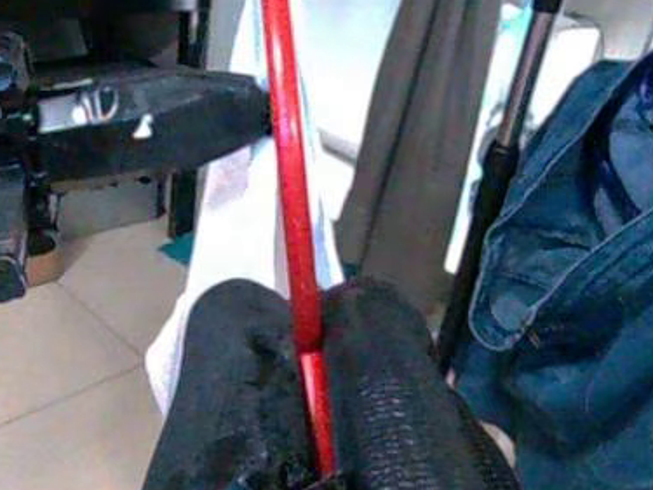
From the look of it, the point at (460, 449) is 2.5 inches from the camera.
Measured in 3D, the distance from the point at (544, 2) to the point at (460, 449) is 24.3 inches.
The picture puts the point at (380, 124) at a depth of 54.5 inches.
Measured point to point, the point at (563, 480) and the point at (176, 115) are 21.3 inches apart.
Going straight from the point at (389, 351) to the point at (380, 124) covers 52.6 inches.
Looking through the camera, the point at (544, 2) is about 24.2 inches away.
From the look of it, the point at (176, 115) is 7.6 inches from the camera.
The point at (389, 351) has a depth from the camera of 2.9 inches.
